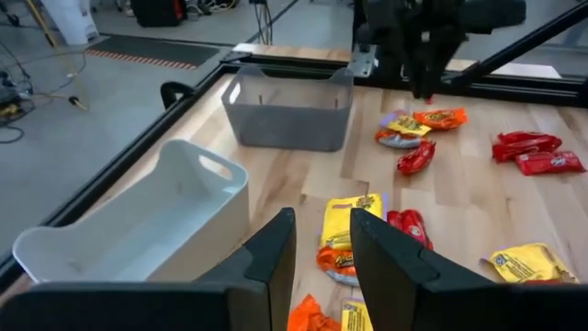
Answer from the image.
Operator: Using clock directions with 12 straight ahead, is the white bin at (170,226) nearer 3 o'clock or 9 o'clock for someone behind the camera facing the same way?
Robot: 9 o'clock
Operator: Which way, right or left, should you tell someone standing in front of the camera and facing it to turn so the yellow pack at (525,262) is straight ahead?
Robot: left
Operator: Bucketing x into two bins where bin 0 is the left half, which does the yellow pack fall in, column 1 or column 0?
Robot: column 1
